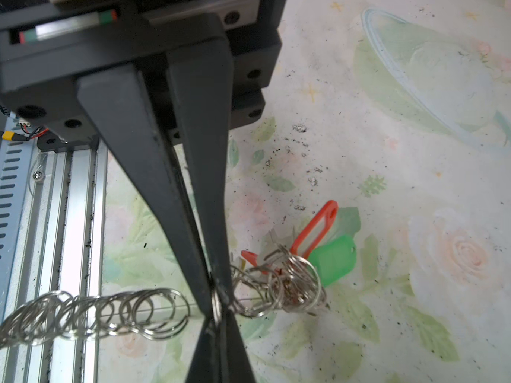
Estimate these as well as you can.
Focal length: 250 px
Viewed from the camera, which direction does the grooved aluminium rail near 70,196 move if it trades places with the green plastic tag near 334,257: right or left? right
Someone told to hand over the right one of the grooved aluminium rail near 70,196 and the green plastic tag near 334,257, as seen in this photo, gives the grooved aluminium rail near 70,196. Was that wrong? yes
